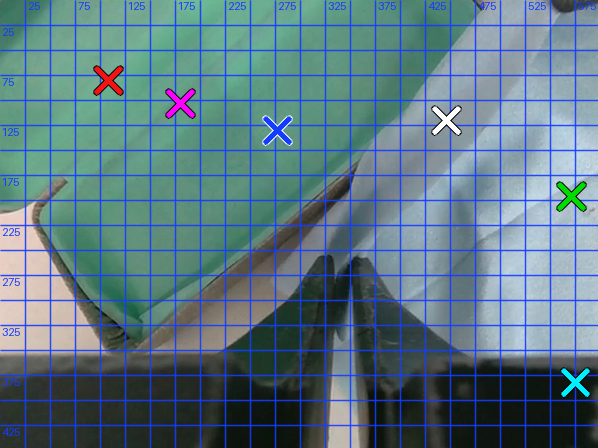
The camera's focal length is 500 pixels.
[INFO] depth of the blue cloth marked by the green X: 14.1 centimetres
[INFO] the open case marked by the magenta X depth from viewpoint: 18.2 centimetres
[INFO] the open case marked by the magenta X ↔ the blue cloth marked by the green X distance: 13.4 centimetres
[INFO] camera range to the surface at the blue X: 17.3 centimetres
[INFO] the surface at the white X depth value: 12.6 centimetres
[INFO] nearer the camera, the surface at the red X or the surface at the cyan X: The surface at the cyan X
